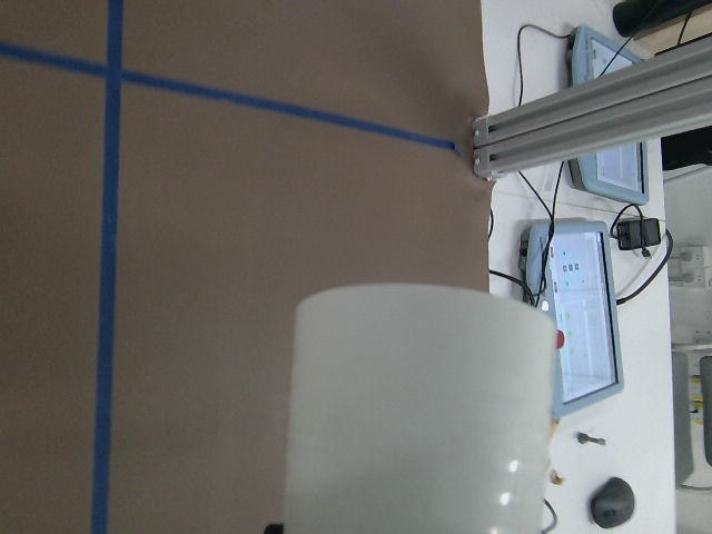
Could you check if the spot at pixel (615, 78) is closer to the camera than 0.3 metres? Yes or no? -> no
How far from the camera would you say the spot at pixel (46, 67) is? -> 0.341 metres
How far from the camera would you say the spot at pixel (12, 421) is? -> 0.319 metres
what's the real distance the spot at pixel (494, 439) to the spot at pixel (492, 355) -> 0.018 metres
